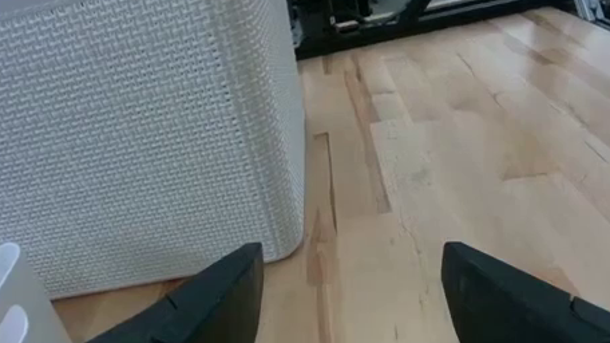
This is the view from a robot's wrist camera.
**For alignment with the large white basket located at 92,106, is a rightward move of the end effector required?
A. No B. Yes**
A

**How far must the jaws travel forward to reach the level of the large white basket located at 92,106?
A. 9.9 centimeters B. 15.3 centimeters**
B

